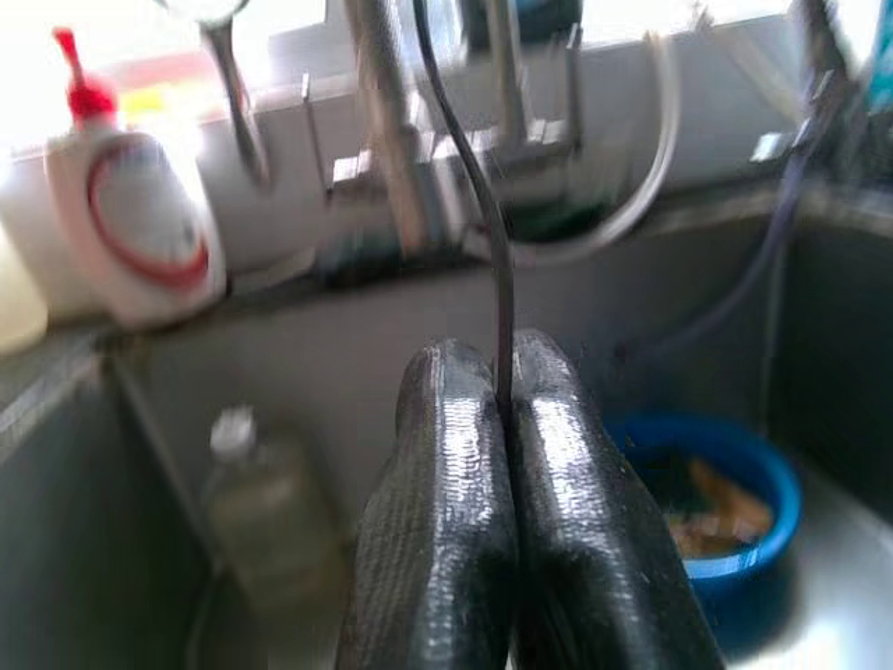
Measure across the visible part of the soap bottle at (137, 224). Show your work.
Actual size: about 16.2 cm
Edge pixels: (93, 78), (167, 323)
Size in the image = sqrt((167 - 93)^2 + (323 - 78)^2) = 256 px
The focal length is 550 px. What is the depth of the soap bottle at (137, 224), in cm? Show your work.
Depth = focal length * actual size / size in the image = 550 * 16.2 / 256 = 34.8 cm
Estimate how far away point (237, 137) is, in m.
0.402
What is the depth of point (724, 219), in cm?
41.1
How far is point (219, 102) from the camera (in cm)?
39.9
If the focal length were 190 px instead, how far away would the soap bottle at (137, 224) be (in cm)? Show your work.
Depth = focal length * actual size / size in the image = 190 * 16.2 / 256 = 12.0 cm
